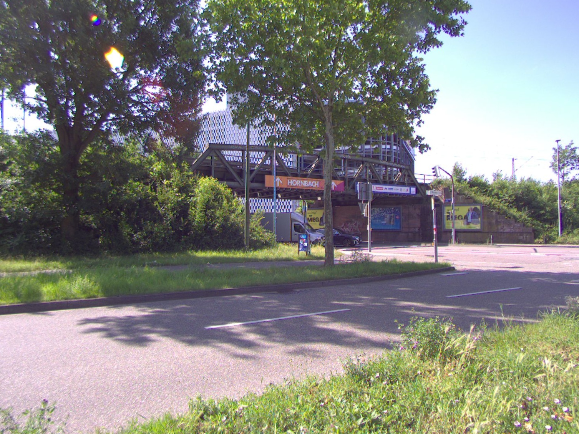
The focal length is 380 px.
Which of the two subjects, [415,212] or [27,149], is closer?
[27,149]

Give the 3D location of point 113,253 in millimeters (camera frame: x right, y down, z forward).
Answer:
(-8568, 1715, 17840)

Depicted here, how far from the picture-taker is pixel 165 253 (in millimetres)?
18261

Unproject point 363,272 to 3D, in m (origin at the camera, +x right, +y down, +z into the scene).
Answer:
(2.34, 1.69, 12.27)

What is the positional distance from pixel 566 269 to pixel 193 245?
16947 mm

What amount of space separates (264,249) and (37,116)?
13.2m

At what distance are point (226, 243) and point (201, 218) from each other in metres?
2.06

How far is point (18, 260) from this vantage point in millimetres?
13678

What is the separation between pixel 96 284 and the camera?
8.24 metres

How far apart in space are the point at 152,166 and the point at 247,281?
18015 mm

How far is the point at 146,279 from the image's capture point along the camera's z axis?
965cm

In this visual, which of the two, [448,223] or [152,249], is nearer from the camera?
[152,249]

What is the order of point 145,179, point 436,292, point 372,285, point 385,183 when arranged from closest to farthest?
point 436,292
point 372,285
point 145,179
point 385,183

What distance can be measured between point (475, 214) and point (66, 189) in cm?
3966

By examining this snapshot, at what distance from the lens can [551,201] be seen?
4304 cm

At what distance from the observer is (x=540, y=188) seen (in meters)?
47.3

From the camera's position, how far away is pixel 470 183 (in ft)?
153

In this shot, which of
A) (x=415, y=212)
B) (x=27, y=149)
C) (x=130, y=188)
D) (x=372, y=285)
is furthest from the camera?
(x=415, y=212)

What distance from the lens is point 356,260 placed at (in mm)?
14439

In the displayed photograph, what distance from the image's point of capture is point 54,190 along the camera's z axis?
1664 centimetres

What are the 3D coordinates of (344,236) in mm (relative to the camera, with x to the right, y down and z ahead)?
(4782, 1608, 33571)

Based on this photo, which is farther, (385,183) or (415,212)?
(415,212)

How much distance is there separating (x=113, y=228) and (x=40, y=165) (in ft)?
16.5
